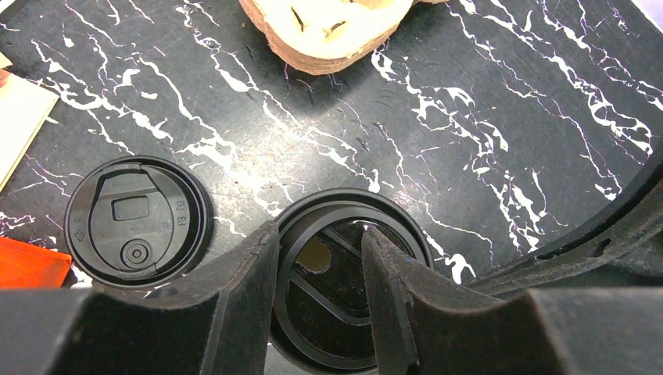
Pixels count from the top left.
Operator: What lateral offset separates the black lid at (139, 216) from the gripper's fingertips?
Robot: 11.6 cm left
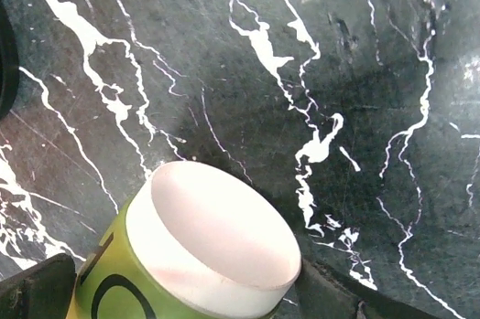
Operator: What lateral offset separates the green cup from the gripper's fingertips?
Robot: 0.4 cm right
